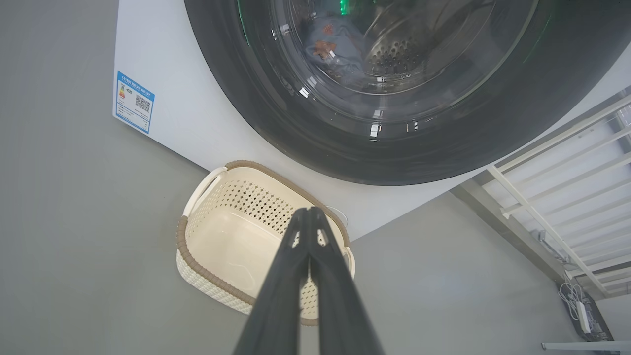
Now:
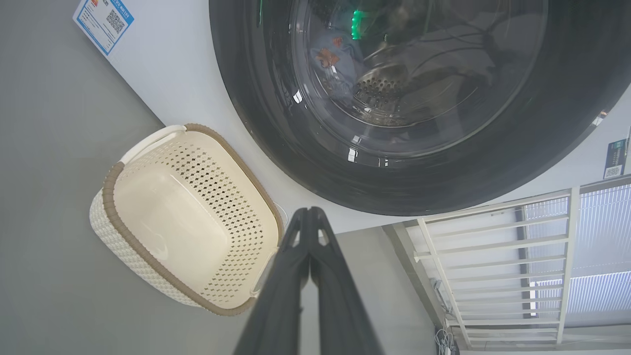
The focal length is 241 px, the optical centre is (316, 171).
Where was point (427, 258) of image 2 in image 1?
[518, 211]
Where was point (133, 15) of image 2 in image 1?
[152, 91]
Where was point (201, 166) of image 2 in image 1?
[253, 197]
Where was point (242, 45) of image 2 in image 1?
[242, 74]
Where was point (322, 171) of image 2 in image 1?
[361, 159]
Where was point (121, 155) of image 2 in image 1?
[183, 210]
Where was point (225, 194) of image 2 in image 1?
[281, 214]
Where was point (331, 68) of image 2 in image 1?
[331, 56]
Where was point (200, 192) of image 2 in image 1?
[261, 219]
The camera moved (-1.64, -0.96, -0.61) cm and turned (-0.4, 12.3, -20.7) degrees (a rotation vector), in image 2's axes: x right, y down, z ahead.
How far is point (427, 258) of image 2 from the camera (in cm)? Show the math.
Same point in image 1: (518, 211)
Lens distortion: small
Corrected for the turn = (518, 211) rotated by (0.4, -12.3, 20.7) degrees = (421, 256)
Parallax in x = 421 - 427 = -6 px, too small to triangulate
Depth by eye ≈ 161.9 cm
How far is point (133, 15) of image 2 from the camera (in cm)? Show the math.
Same point in image 1: (152, 91)
Lens distortion: too large to triangulate
Depth by eye ≈ 32.8 cm
